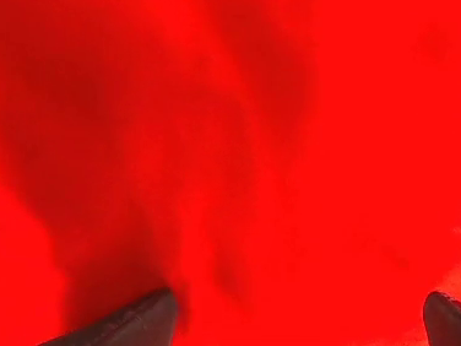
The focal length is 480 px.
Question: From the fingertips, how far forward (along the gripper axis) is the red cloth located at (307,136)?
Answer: Roughly 0.020 meters ahead of the tips.

